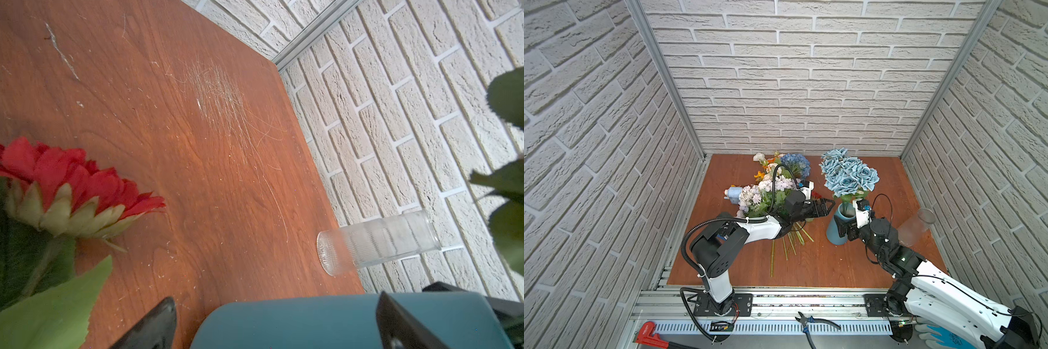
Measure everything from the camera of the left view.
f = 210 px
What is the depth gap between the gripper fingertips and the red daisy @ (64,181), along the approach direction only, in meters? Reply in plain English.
Projected onto the approach axis, the distance from the fingertips to the red daisy @ (64,181) comes to 0.044 meters.
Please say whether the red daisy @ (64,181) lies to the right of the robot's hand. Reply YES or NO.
NO
